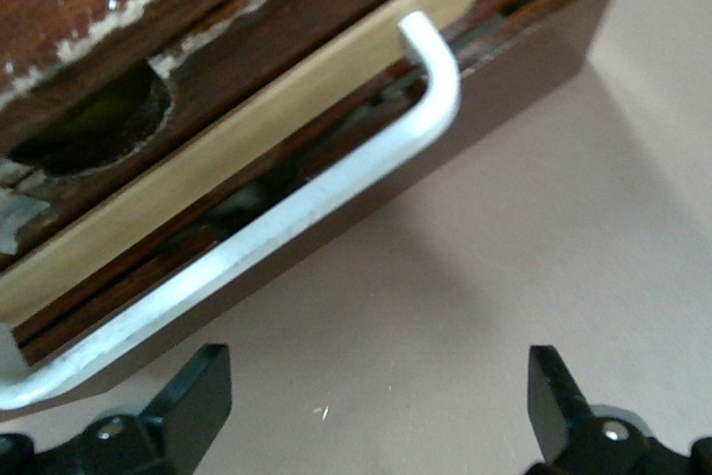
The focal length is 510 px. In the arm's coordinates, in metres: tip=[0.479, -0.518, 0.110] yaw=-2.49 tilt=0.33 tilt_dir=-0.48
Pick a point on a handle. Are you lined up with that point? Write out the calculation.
Handle: pixel (15, 387)
Where the gripper would land: (423, 338)
Error right in the image ≈ -0.091 m
Error up in the image ≈ 0.001 m
Image right, in the arm's axes = (cos(yaw), sin(yaw)) = (cos(-2.49), sin(-2.49)) = (-0.795, -0.606)
Image up, in the arm's axes = (-sin(yaw), cos(yaw)) = (0.606, -0.795)
Move = error right · image right + error up · image up = -0.091 · (-0.795, -0.606) + 0.001 · (0.606, -0.795) = (0.073, 0.054) m
Target = tip + move = (0.479, -0.518) + (0.073, 0.054) = (0.552, -0.464) m
Length of the move = √(0.073² + 0.054²) = 0.091 m
Lined up (within 0.02 m)? 0.091 ≥ 0.02, so no
